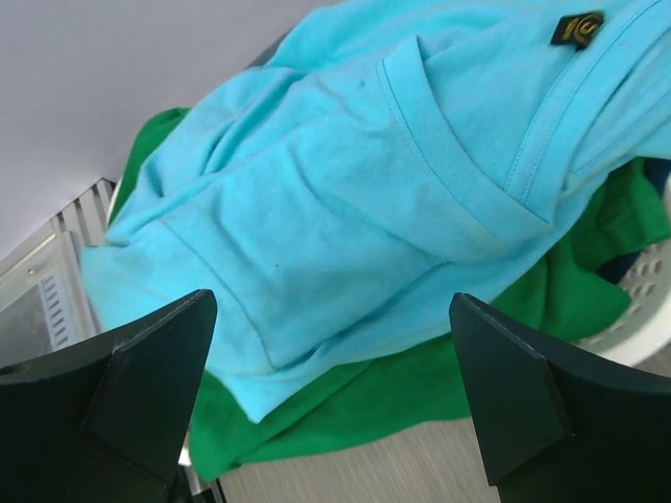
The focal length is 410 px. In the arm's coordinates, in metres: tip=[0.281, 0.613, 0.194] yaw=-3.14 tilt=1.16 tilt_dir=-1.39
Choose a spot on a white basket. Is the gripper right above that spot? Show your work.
White basket: pixel (642, 330)
Going straight down, the gripper lands at: (363, 311)
Gap right in the image: about 0.114 m
Gap up in the image: about -0.007 m
Image right, in the arm's axes = (cos(yaw), sin(yaw)) = (cos(-3.14), sin(-3.14)) = (-1.000, -0.002)
Image up, in the arm's axes = (-sin(yaw), cos(yaw)) = (0.002, -1.000)
Move = gap right * image right + gap up * image up = 0.114 * (-1.000, -0.002) + (-0.007) * (0.002, -1.000) = (-0.114, 0.007) m
Target = tip + move = (0.281, 0.613) + (-0.114, 0.007) = (0.167, 0.620) m
Length of the move = sqrt((-0.114)^2 + 0.007^2) = 0.114 m
Lined up (within 0.02 m)? 0.114 >= 0.02, so no
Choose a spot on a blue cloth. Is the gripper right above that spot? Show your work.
Blue cloth: pixel (415, 146)
Going straight down, the gripper lands at: (363, 311)
Gap right in the image: about 0.030 m
Gap up in the image: about 0.069 m
Image right, in the arm's axes = (cos(yaw), sin(yaw)) = (cos(-3.14), sin(-3.14)) = (-1.000, -0.002)
Image up, in the arm's axes = (-sin(yaw), cos(yaw)) = (0.002, -1.000)
Move = gap right * image right + gap up * image up = 0.030 * (-1.000, -0.002) + 0.069 * (0.002, -1.000) = (-0.030, -0.069) m
Target = tip + move = (0.281, 0.613) + (-0.030, -0.069) = (0.251, 0.544) m
Length of the move = sqrt((-0.030)^2 + (-0.069)^2) = 0.075 m
Lined up (within 0.02 m)? 0.075 >= 0.02, so no
